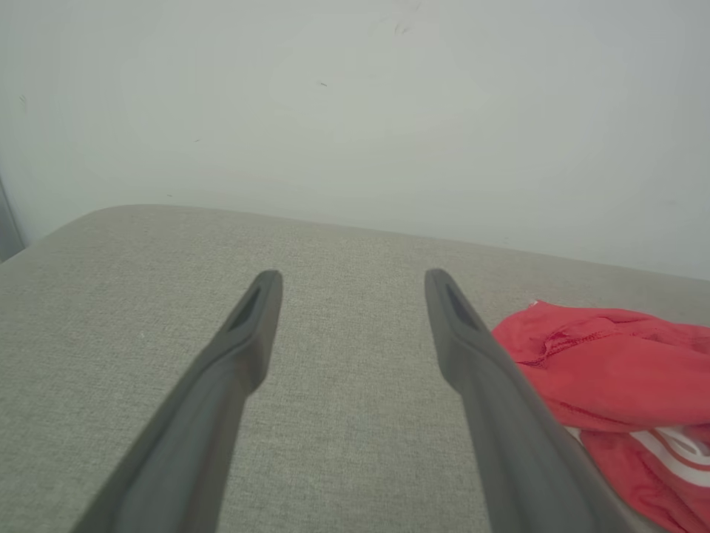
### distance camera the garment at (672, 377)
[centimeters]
21.9

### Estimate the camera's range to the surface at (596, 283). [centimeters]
44.1

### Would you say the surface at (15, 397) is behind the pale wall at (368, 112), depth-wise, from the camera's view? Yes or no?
no

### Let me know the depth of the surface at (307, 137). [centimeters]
60.2

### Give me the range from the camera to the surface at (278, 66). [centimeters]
54.8

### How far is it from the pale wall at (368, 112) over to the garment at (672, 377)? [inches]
20.1

